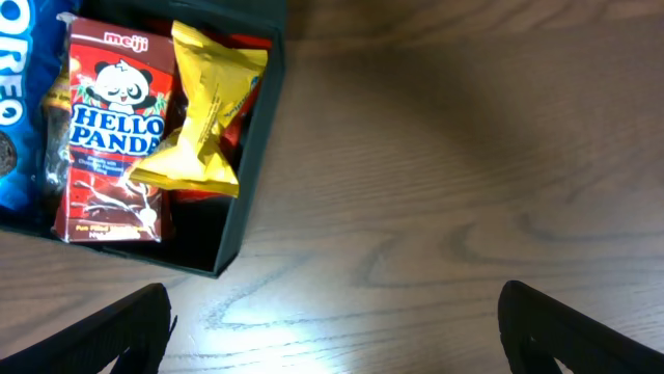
Operator: Where does the yellow packet at (188, 165) sit, left or right, with respect to the gripper?
Robot: Left
Operator: Which side would I find the panda packet at (111, 209) on relative to my fingers, left or right?
Robot: Left
Operator: How far past the fingertips, in the pointing direction, is the yellow packet at (188, 165), in mm? Spell it out.
Robot: One hundred thirty-four millimetres
Operator: Tool tip moves 120 millimetres along its heading. Still short of the box at (209, 219) afterwards?
Robot: Yes
